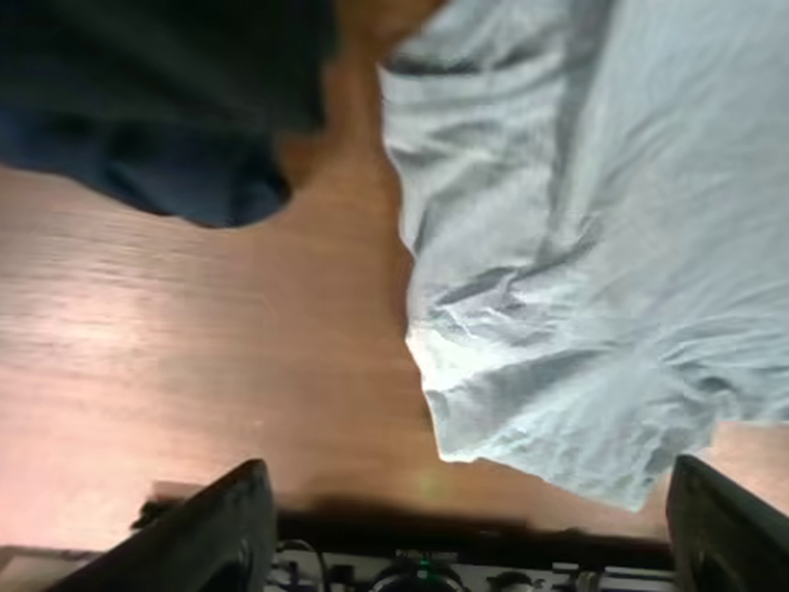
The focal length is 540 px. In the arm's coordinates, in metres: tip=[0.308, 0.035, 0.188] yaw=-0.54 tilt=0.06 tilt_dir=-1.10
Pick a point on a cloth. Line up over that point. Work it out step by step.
Cloth: pixel (697, 170)
Where the gripper would land: (457, 180)
Error right in the image ≈ 0.125 m
Error up in the image ≈ 0.005 m
Image right, in the arm's axes = (cos(yaw), sin(yaw)) = (cos(-0.54), sin(-0.54)) = (0.858, -0.514)
Image up, in the arm's axes = (-sin(yaw), cos(yaw)) = (0.514, 0.858)
Move = error right * image right + error up * image up = 0.125 * (0.858, -0.514) + 0.005 * (0.514, 0.858) = (0.110, -0.060) m
New position = tip + move = (0.308, 0.035) + (0.110, -0.060) = (0.418, -0.025) m
Length of the move = sqrt(0.110^2 + (-0.060)^2) = 0.125 m
Lined up before the move (within 0.02 m)? 0.125 >= 0.02, so no
